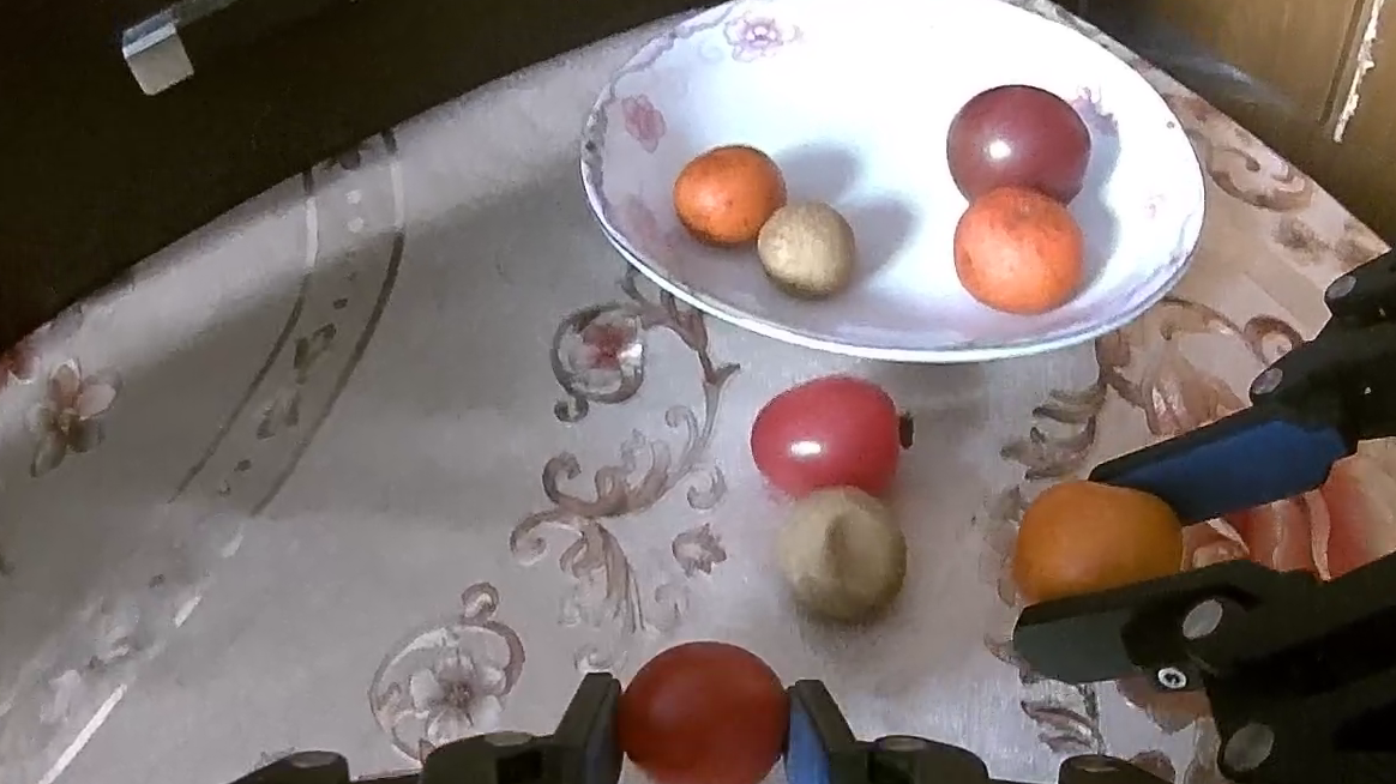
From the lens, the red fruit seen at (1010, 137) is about 8in away.
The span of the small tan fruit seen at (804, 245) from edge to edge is 1in.
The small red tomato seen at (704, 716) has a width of 1in.
